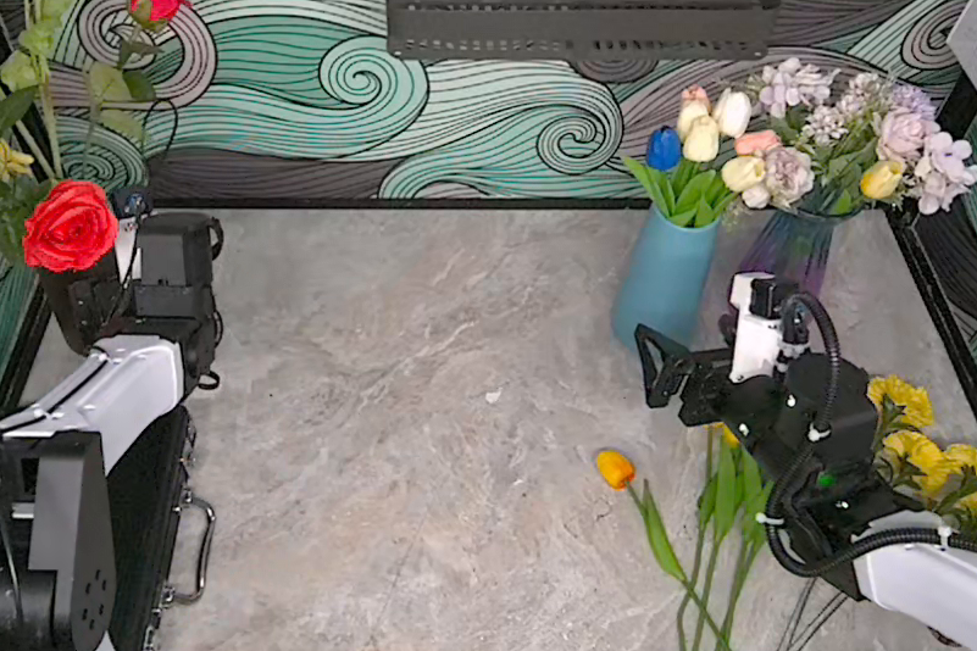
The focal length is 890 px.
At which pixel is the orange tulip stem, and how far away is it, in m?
(615, 469), 0.951 m
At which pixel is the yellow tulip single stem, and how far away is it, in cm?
(722, 493), 94.2 cm
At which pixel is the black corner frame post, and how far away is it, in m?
(955, 118), 1.142 m
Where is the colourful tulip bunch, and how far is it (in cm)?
(710, 151), 86.0 cm
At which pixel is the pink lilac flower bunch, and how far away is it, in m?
(832, 138), 0.898 m
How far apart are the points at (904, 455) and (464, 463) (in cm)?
47.4
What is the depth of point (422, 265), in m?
1.181
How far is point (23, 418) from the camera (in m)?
0.528
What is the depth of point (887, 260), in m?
1.180
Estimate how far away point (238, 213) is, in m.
1.243
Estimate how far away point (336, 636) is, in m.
0.860
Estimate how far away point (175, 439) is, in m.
0.933
